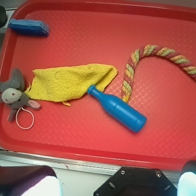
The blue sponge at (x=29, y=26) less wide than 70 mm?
Yes

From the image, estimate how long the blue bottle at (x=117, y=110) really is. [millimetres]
About 114 mm

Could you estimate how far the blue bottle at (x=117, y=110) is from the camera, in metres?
About 0.266 m

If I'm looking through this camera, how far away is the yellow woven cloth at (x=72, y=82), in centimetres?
About 27.3 cm

